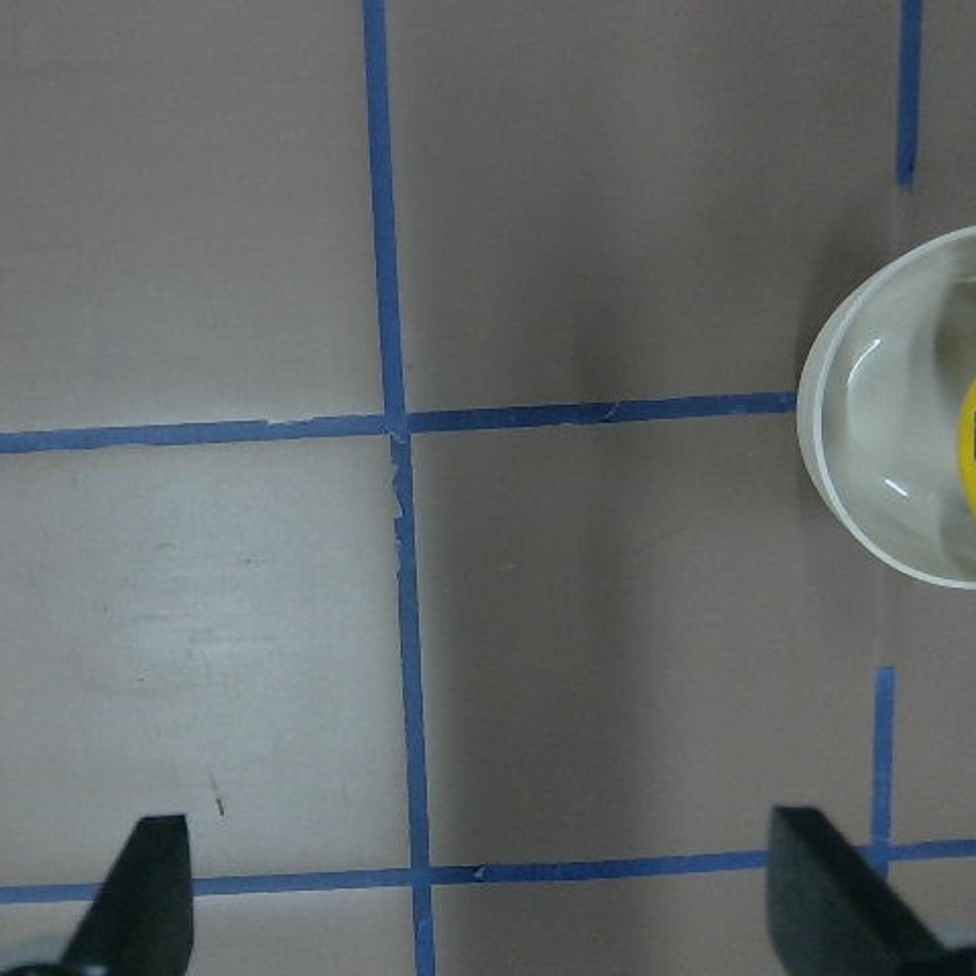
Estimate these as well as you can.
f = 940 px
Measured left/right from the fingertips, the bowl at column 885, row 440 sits 22.2 cm right.
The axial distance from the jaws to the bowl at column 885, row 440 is 30.8 cm.
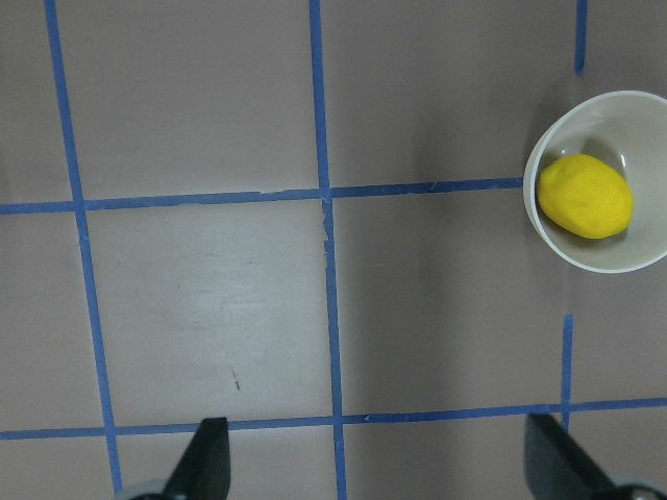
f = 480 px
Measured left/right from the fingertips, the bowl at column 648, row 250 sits 25.9 cm right.
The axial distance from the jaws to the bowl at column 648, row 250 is 27.0 cm.
